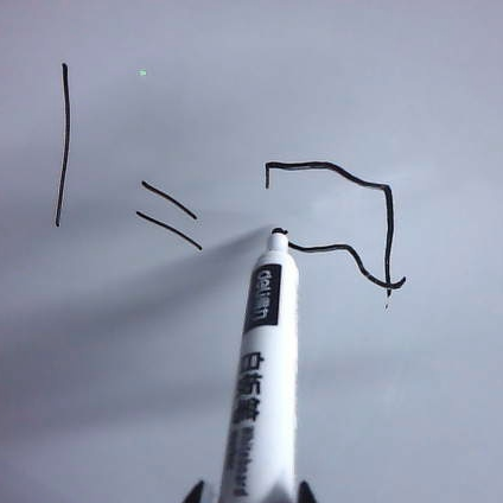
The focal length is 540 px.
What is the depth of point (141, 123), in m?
0.20
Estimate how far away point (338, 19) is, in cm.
15.8
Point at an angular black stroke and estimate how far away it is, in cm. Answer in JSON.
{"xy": [317, 165], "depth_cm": 18.1}
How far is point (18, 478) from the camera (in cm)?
36.4
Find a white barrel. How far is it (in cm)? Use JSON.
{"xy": [256, 498], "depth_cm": 9.7}
